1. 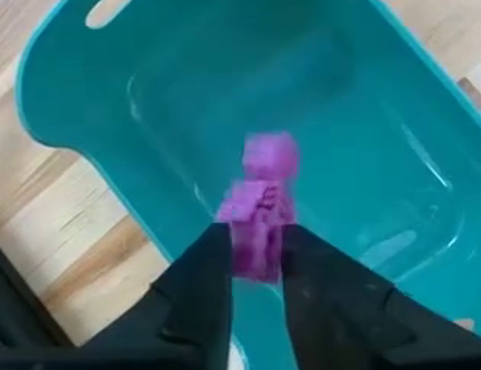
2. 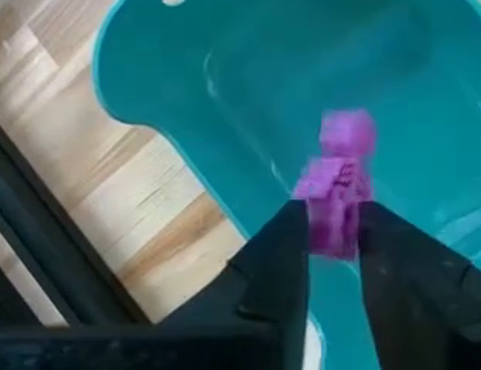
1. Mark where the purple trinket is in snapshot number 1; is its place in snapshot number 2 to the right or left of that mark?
right
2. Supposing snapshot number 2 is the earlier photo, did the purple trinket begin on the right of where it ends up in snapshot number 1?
yes
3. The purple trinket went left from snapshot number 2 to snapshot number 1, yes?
yes
